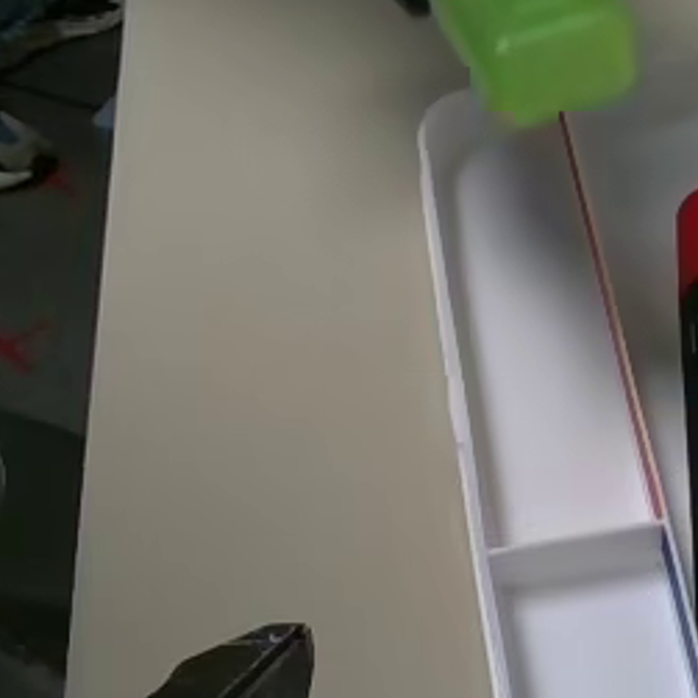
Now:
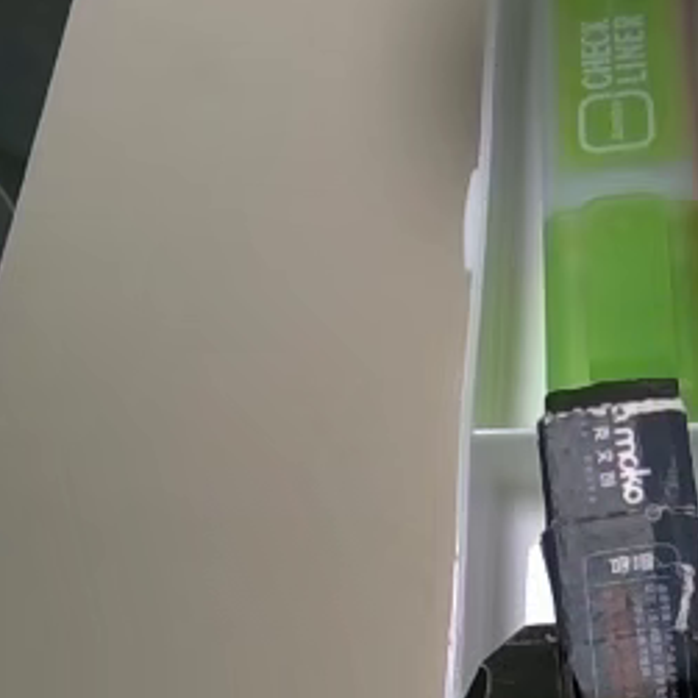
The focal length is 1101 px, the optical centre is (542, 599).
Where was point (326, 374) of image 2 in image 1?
[362, 528]
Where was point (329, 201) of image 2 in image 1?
[339, 407]
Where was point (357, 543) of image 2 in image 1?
[409, 643]
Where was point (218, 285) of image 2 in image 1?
[267, 477]
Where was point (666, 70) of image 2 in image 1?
[569, 290]
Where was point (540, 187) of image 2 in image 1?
[495, 379]
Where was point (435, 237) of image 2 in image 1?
[423, 423]
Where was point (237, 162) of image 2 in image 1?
[264, 388]
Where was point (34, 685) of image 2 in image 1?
out of view
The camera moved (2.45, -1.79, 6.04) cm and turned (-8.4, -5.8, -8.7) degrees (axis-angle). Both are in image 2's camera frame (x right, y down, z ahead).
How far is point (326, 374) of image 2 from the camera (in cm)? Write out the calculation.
In image 1: (362, 528)
Lens distortion: small
With the camera's turn undone = (362, 528) rotated by (8.4, 5.8, 8.7) degrees = (497, 347)
Shift in x = 497 − 326 = 171 px
Pixels from centre = 497 − 542 = -45 px
Depth = (focal length × move right − pixels from centre × move ahead) / shift = (1101 × 2.45 − (-45) × 6.04) / 171 = (2697.45 − (-271.8)) / 171 = 2969.25 / 171 = 17.4 cm
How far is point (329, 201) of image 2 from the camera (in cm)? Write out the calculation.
In image 1: (339, 407)
Lens distortion: small
With the camera's turn undone = (339, 407) rotated by (8.4, 5.8, 8.7) degrees = (491, 218)
Shift in x = 491 − 329 = 162 px
Pixels from centre = 491 − 542 = -51 px
Depth = (focal length × move right − pixels from centre × move ahead) / shift = (1101 × 2.45 − (-51) × 6.04) / 162 = (2697.45 − (-308.04)) / 162 = 3005.49 / 162 = 18.6 cm
